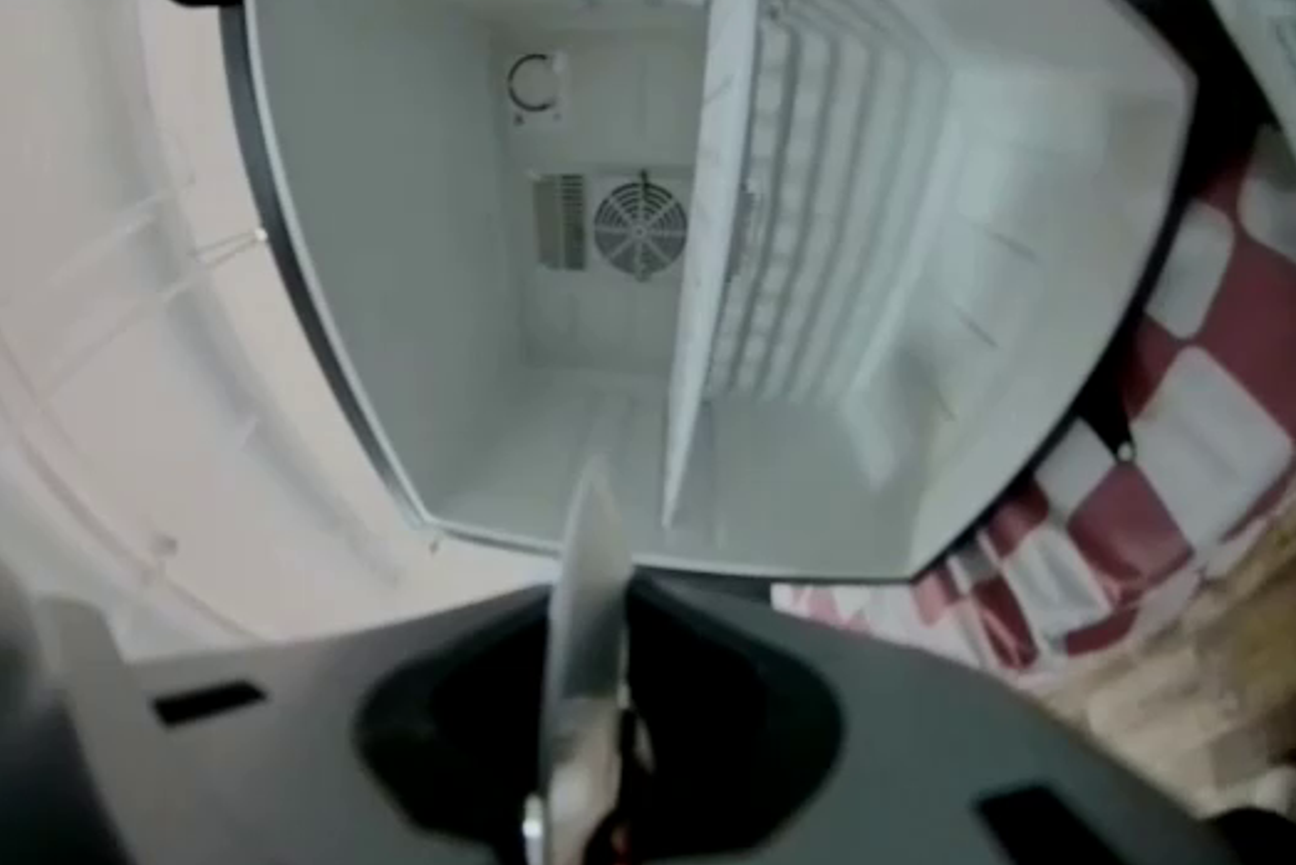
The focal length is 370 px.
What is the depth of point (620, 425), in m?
0.366
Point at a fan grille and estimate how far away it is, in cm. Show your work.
Location: (638, 224)
Endpoints: (607, 195), (673, 262)
Apparent size = sqrt((673 - 607)^2 + (262 - 195)^2) = 94 px
Physical size: about 8.2 cm
Depth = focal length * physical size / apparent size = 370 * 8.2 / 94 = 32.3 cm
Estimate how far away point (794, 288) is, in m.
0.321
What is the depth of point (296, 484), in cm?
251.6
